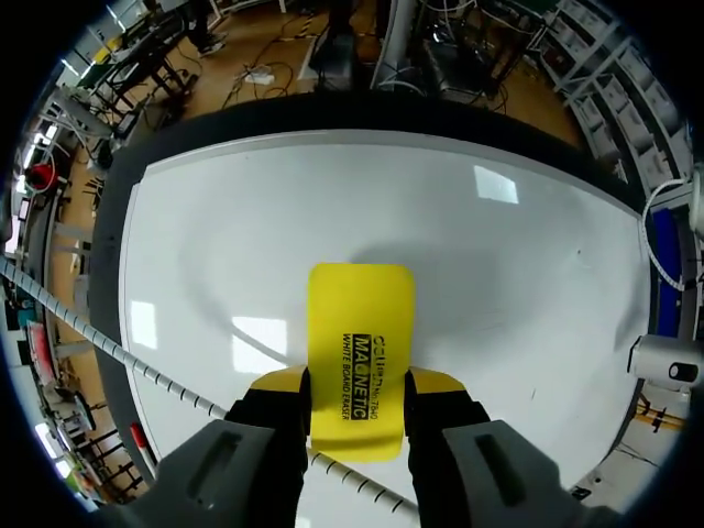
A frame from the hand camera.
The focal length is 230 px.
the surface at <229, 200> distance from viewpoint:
0.168 meters
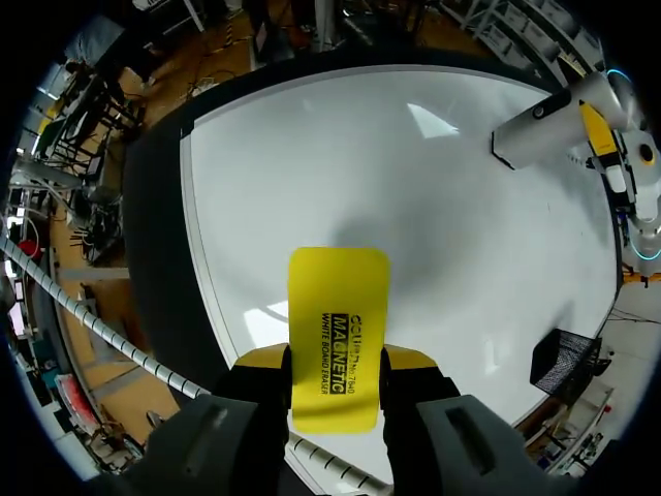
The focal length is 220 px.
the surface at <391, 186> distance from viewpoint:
0.193 meters
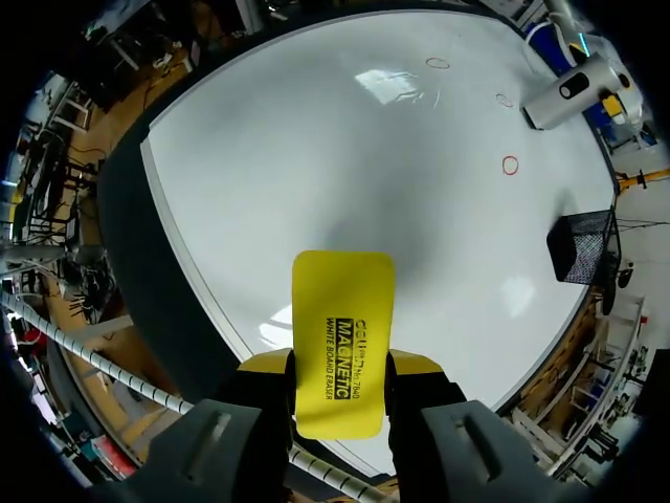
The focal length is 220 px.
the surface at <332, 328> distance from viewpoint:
0.092 meters
